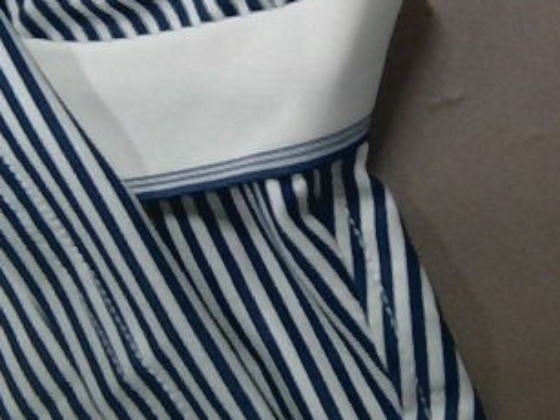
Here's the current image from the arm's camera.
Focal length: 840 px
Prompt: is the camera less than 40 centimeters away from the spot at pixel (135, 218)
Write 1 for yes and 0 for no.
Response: 1

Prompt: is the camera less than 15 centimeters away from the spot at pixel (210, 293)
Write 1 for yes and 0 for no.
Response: 0

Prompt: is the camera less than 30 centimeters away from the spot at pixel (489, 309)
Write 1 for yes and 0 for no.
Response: 1

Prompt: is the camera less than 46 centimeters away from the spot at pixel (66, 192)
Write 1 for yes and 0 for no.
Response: 1

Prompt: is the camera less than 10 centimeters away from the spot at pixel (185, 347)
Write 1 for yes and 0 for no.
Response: 0

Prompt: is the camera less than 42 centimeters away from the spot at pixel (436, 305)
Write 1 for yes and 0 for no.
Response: 1

